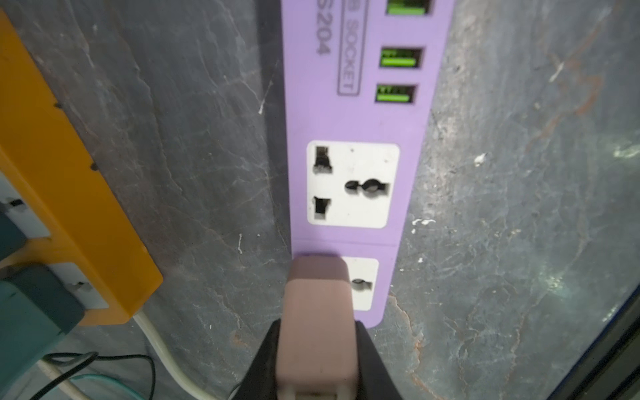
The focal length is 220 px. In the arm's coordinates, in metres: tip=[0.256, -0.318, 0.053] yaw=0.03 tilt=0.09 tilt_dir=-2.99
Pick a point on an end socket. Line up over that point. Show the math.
End socket: at (362, 286)
Where the gripper would land: (322, 248)
Offset right in the image: about 0.022 m
Offset up in the image: about 0.003 m
Image right, in the arm's axes = (cos(yaw), sin(yaw)) = (cos(0.03), sin(0.03)) = (1.000, 0.030)
Image up, in the arm's axes = (-sin(yaw), cos(yaw)) = (-0.030, 1.000)
Move = offset right * image right + offset up * image up = 0.022 * (1.000, 0.030) + 0.003 * (-0.030, 1.000) = (0.022, 0.004) m
Target = tip + move = (0.256, -0.318) + (0.022, 0.004) = (0.278, -0.314) m
Distance to move = sqrt(0.022^2 + 0.004^2) = 0.022 m
Already lined up (within 0.02 m)? 0.022 >= 0.02, so no
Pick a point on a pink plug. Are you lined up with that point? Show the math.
Pink plug: at (317, 312)
Where the gripper would land: (322, 248)
Offset right in the image: about 0.002 m
Offset up in the image: about 0.022 m (measured in the arm's xy plane; from this camera angle, the point appears below the landing spot)
Image right, in the arm's axes = (cos(yaw), sin(yaw)) = (cos(0.03), sin(0.03)) = (1.000, 0.030)
Image up, in the arm's axes = (-sin(yaw), cos(yaw)) = (-0.030, 1.000)
Move = offset right * image right + offset up * image up = 0.002 * (1.000, 0.030) + 0.022 * (-0.030, 1.000) = (0.001, 0.022) m
Target = tip + move = (0.256, -0.318) + (0.001, 0.022) = (0.257, -0.296) m
Distance to move = sqrt(0.001^2 + 0.022^2) = 0.022 m
Lined up (within 0.02 m)? 0.022 >= 0.02, so no
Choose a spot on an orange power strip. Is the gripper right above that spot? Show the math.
Orange power strip: at (69, 214)
Where the gripper would land: (322, 248)
Offset right in the image: about -0.126 m
Offset up in the image: about 0.033 m
Image right, in the arm's axes = (cos(yaw), sin(yaw)) = (cos(0.03), sin(0.03)) = (1.000, 0.030)
Image up, in the arm's axes = (-sin(yaw), cos(yaw)) = (-0.030, 1.000)
Move = offset right * image right + offset up * image up = -0.126 * (1.000, 0.030) + 0.033 * (-0.030, 1.000) = (-0.127, 0.029) m
Target = tip + move = (0.256, -0.318) + (-0.127, 0.029) = (0.129, -0.289) m
Distance to move = sqrt((-0.127)^2 + 0.029^2) = 0.130 m
Lined up (within 0.02 m)? 0.130 >= 0.02, so no
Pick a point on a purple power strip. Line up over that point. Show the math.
Purple power strip: at (357, 121)
Where the gripper would land: (322, 248)
Offset right in the image: about 0.013 m
Offset up in the image: about 0.077 m
Image right, in the arm's axes = (cos(yaw), sin(yaw)) = (cos(0.03), sin(0.03)) = (1.000, 0.030)
Image up, in the arm's axes = (-sin(yaw), cos(yaw)) = (-0.030, 1.000)
Move = offset right * image right + offset up * image up = 0.013 * (1.000, 0.030) + 0.077 * (-0.030, 1.000) = (0.011, 0.077) m
Target = tip + move = (0.256, -0.318) + (0.011, 0.077) = (0.267, -0.241) m
Distance to move = sqrt(0.011^2 + 0.077^2) = 0.078 m
Already lined up (within 0.02 m)? 0.078 >= 0.02, so no
